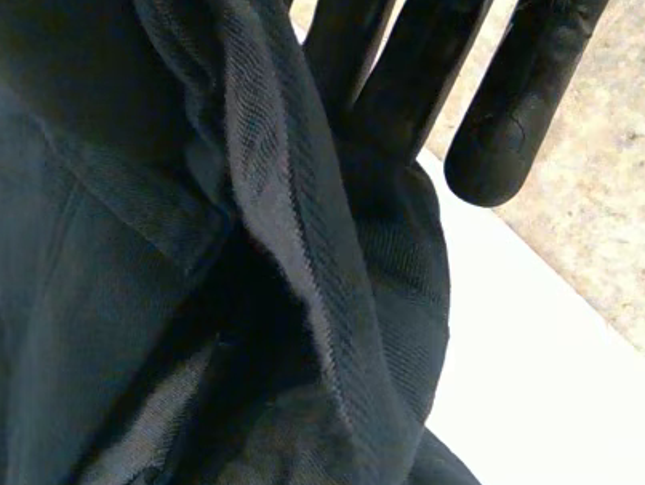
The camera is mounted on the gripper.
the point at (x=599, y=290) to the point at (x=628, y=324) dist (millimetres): 41
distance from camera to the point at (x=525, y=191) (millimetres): 679
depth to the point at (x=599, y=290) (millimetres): 656
